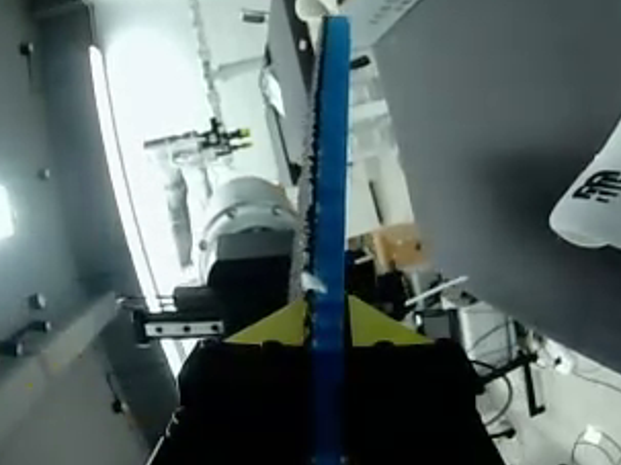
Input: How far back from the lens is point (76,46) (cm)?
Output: approx. 398.1cm
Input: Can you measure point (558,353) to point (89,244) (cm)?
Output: approx. 439.4cm
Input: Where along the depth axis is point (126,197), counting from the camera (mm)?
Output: approx. 4431mm
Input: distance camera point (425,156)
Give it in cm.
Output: approx. 60.8cm
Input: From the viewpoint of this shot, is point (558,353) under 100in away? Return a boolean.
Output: true
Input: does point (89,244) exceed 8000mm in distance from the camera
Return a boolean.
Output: false
